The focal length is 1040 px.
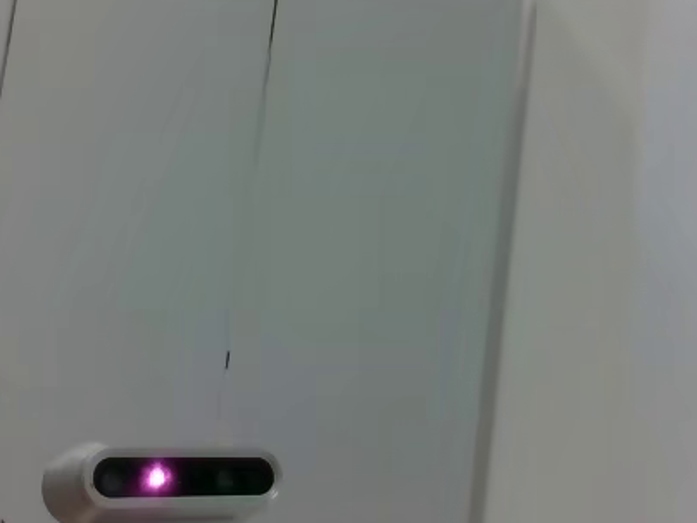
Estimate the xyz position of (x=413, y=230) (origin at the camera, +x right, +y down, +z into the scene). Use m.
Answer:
(0.089, -0.043, 1.435)

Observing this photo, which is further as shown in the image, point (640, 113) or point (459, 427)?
point (459, 427)

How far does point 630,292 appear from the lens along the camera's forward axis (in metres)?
1.037

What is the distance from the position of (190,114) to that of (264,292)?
0.264 metres

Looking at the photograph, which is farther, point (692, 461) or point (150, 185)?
point (150, 185)

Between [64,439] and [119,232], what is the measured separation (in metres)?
0.281

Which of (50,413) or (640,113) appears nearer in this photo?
(640,113)

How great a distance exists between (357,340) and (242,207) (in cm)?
23.9

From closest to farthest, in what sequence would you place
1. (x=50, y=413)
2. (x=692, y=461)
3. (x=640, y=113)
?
(x=692, y=461), (x=640, y=113), (x=50, y=413)

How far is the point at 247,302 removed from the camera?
4.579ft

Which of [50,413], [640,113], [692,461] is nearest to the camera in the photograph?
[692,461]

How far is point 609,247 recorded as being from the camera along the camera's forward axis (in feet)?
3.614

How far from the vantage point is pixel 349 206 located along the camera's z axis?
1.431 m

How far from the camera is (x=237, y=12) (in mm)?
1454

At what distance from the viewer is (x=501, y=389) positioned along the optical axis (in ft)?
4.484

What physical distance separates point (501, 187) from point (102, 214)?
545mm

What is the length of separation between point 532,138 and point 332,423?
0.462 metres

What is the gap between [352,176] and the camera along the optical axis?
143.7 cm

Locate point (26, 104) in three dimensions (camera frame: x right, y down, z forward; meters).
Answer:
(-0.431, -0.210, 1.401)

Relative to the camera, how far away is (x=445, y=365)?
1.409 m

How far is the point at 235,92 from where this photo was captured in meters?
1.437

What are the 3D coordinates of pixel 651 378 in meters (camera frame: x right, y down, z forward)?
(0.280, 0.109, 0.974)

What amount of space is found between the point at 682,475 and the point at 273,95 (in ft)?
2.572
